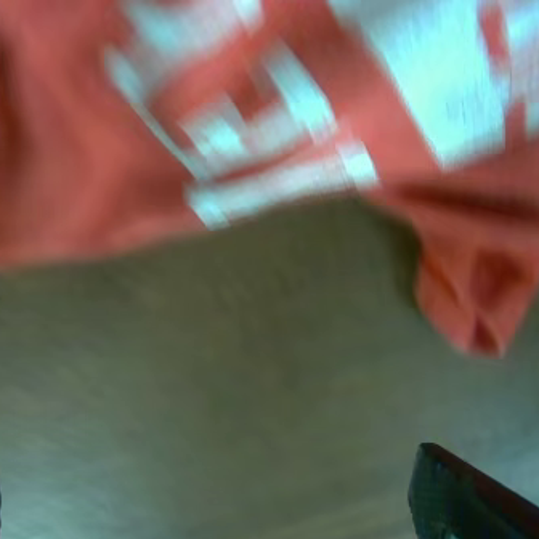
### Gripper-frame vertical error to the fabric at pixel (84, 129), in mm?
51 up

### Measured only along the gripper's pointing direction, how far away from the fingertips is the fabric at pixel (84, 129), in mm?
66

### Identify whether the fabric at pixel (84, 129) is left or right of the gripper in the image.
left

